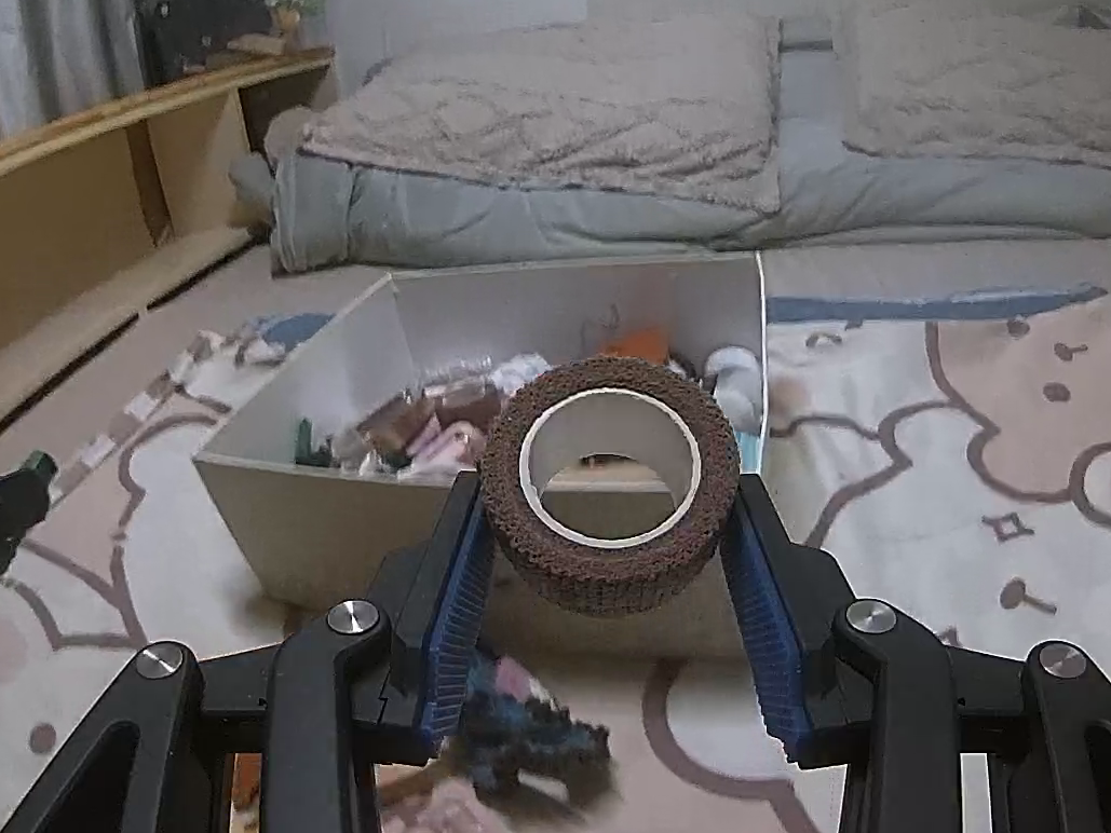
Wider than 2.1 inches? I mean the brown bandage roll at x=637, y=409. no
